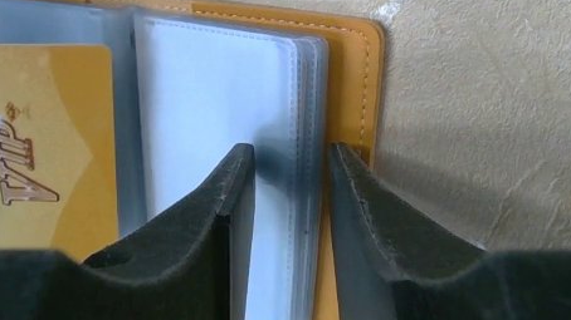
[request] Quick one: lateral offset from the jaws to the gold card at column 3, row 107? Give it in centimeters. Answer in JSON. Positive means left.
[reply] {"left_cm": 7.8}
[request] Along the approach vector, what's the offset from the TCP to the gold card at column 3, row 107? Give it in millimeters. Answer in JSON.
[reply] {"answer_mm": 8}
